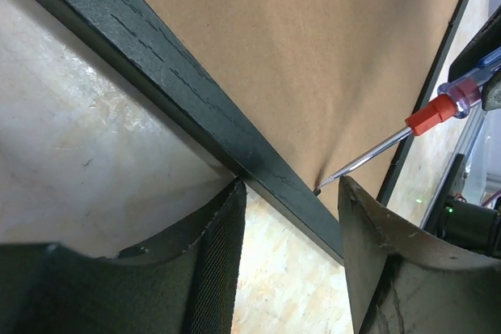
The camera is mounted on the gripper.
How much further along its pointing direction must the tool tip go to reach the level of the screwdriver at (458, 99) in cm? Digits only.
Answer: 4.4
